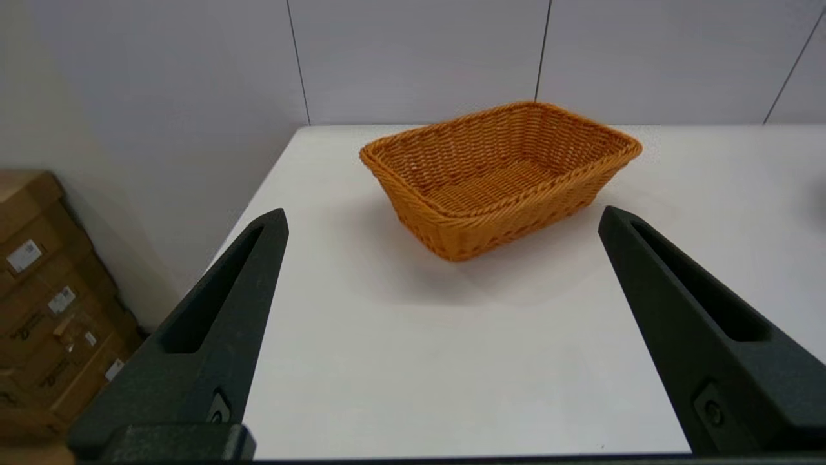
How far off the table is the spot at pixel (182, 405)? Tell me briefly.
It's 24.8 centimeters up.

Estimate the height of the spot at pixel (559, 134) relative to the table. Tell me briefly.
It's 6.0 centimeters up.

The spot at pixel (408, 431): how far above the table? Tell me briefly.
It's 0.0 centimeters up.

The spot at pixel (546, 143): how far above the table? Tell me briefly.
It's 4.1 centimeters up.

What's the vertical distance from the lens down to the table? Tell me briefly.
It's 30.9 centimeters up.

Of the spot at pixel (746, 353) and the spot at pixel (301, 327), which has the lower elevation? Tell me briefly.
The spot at pixel (301, 327) is lower.

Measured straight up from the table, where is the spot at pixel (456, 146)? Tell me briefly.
Its height is 5.3 centimeters.

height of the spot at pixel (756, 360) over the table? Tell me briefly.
It's 24.8 centimeters up.

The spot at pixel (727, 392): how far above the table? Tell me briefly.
Its height is 24.1 centimeters.

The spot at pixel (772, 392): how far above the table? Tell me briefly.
Its height is 24.9 centimeters.

